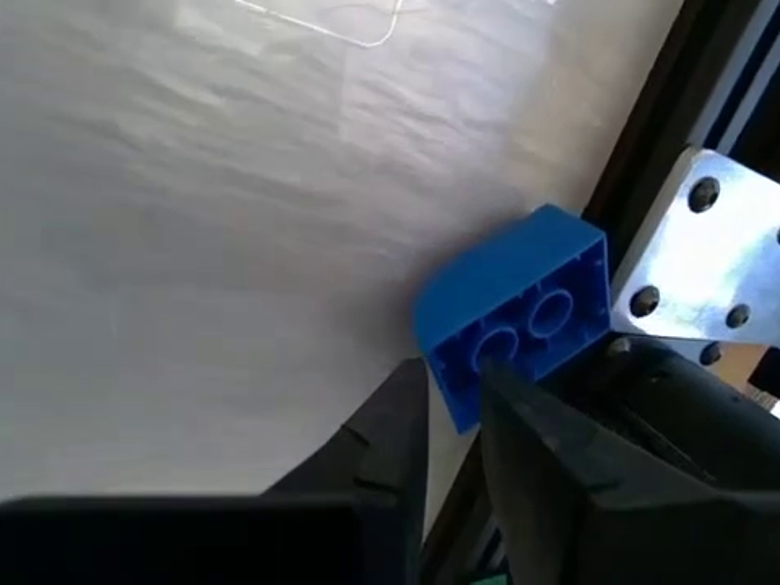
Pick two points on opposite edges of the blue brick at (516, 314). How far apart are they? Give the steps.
Real size ≈ 3.8 cm
Edges: (470, 248), (554, 367)
Size in pixels = √((554 - 470)² + (367 - 248)²) = 146 px
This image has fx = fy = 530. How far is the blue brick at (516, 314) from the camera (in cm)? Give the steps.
Distance from the camera = focal length · real size / size in pixels = 530 · 3.8 / 146 = 13.8 cm
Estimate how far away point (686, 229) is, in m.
0.138
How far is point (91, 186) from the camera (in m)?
0.088
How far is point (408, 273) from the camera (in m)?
0.128
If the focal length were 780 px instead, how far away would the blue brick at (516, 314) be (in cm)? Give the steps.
Distance from the camera = focal length · real size / size in pixels = 780 · 3.8 / 146 = 20.3 cm
